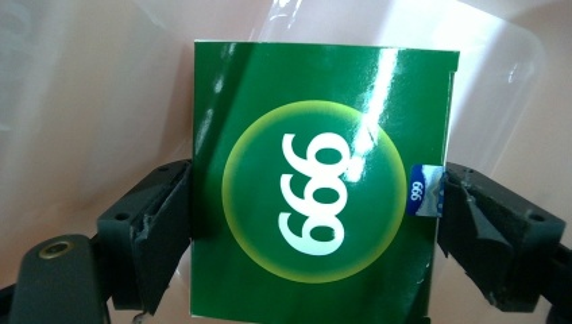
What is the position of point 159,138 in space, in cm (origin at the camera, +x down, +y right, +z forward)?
(-1.3, -7.1, 16.4)

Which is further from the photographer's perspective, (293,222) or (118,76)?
(118,76)

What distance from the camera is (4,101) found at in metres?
0.165

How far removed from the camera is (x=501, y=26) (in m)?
0.149

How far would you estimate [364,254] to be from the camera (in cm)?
7.9

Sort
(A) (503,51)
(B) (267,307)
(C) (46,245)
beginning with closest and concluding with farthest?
(C) (46,245) < (B) (267,307) < (A) (503,51)

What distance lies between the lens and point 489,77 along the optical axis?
15.2cm

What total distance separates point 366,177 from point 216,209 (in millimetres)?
42

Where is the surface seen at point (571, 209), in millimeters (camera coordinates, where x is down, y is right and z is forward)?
(26, 155, 158)

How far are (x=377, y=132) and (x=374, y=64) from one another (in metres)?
0.018

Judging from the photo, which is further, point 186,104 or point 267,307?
point 186,104

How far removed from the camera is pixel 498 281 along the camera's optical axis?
63 mm

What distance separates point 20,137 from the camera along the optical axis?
0.547 ft

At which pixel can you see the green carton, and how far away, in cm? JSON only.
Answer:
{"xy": [317, 196], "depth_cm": 7.8}

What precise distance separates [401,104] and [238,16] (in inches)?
4.53

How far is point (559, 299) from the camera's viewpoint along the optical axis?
56 millimetres

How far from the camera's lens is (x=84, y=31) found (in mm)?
158
